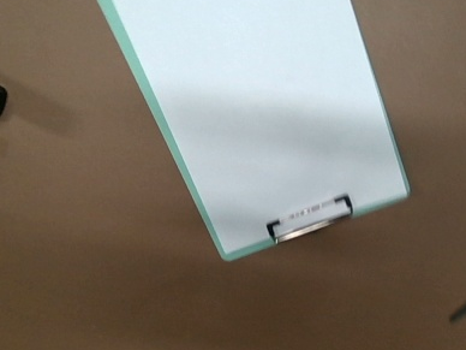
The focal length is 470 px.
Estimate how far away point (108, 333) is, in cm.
60.2
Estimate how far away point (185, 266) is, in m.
0.554
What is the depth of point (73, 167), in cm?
52.1
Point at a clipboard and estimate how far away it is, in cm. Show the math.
Pixel: (242, 43)
Edges: (156, 121), (364, 48)
Size in pixels = sqrt((364 - 156)^2 + (121 - 48)^2) = 220 px
Real size: about 22.0 cm
Depth = focal length * real size / size in pixels = 470 * 22.0 / 220 = 47.0 cm
